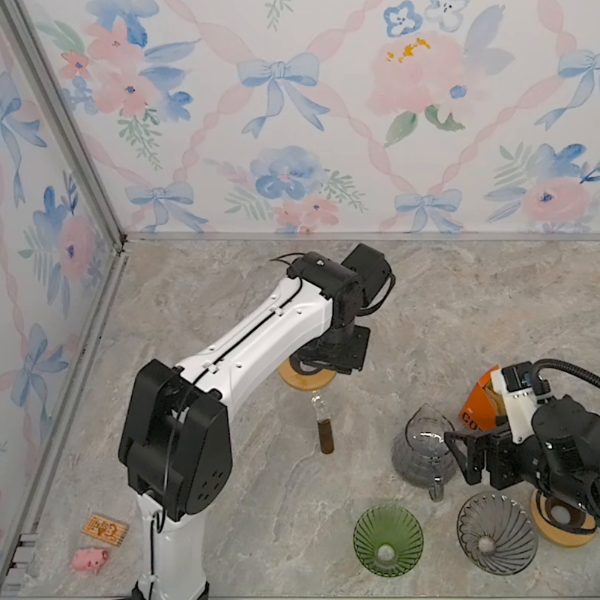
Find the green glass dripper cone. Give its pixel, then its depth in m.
(388, 541), 0.827 m
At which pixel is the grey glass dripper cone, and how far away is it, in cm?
(494, 529), 82.0 cm
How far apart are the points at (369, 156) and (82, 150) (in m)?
0.56
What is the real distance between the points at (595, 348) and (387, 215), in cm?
51.1
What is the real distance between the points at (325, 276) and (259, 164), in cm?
58.7
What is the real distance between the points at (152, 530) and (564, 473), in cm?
42.8
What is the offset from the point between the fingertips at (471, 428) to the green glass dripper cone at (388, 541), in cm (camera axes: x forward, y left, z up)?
5.3, 11.2, -17.9
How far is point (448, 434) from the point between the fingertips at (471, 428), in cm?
5.4
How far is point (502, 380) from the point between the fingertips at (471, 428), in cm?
11.7
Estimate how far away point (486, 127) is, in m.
1.08
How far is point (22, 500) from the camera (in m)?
0.92
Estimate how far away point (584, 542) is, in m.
0.82
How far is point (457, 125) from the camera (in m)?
1.08
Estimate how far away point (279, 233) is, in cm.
128.6
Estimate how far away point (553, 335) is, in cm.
109.0
